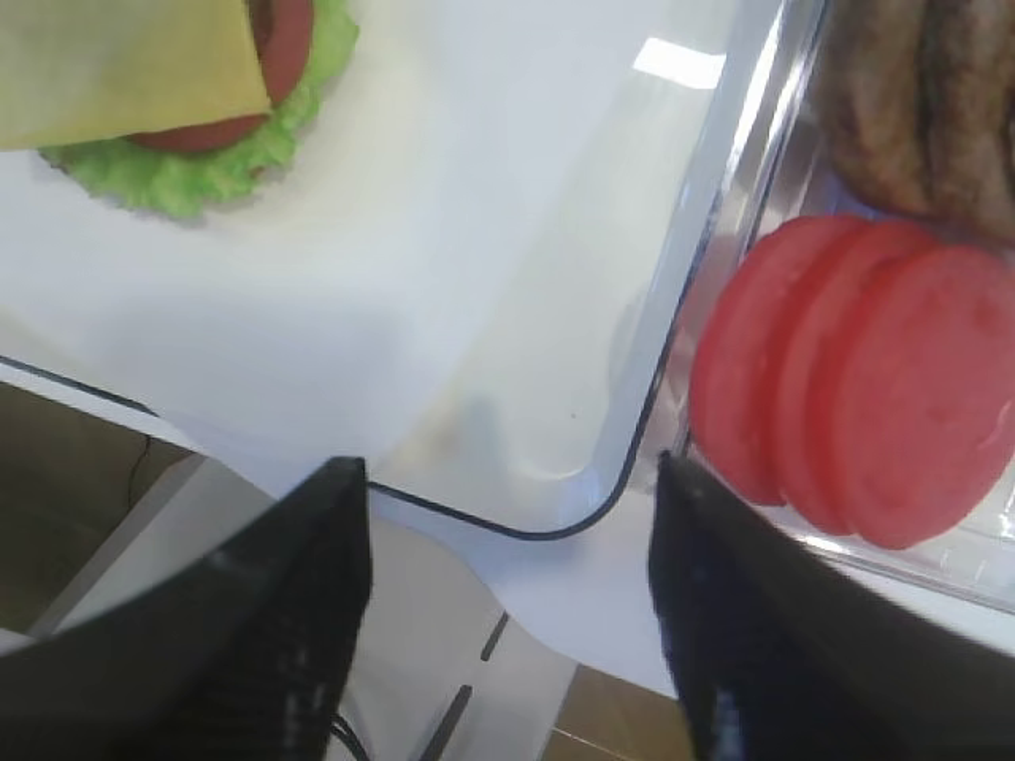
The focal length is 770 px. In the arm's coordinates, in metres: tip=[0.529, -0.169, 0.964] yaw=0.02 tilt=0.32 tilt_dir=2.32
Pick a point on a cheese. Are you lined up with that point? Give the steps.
Cheese: at (92, 70)
Spot straight below the gripper: (593, 379)
Error right in the image ≈ -0.132 m
Error up in the image ≈ 0.089 m
Image right, in the arm's axes = (cos(yaw), sin(yaw)) = (cos(0.02), sin(0.02)) = (1.000, 0.020)
Image up, in the arm's axes = (-sin(yaw), cos(yaw)) = (-0.020, 1.000)
Move = error right × image right + error up × image up = -0.132 × (1.000, 0.020) + 0.089 × (-0.020, 1.000) = (-0.134, 0.086) m
New position = tip + move = (0.529, -0.169) + (-0.134, 0.086) = (0.395, -0.083) m
Distance to move = √((-0.134)² + 0.086²) = 0.159 m
Lined up (within 0.02 m)? 0.159 ≥ 0.02, so no
